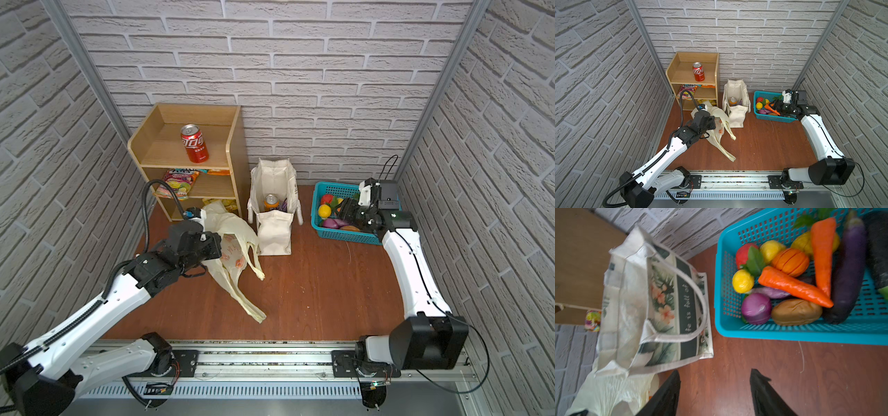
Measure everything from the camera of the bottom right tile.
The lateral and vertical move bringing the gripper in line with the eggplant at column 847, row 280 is 0.236 m to the right and 0.038 m up.
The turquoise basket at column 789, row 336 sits 0.164 m from the gripper's fingertips.
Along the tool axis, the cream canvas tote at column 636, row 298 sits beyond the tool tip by 0.239 m.
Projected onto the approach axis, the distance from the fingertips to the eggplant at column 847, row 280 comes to 0.142 m.
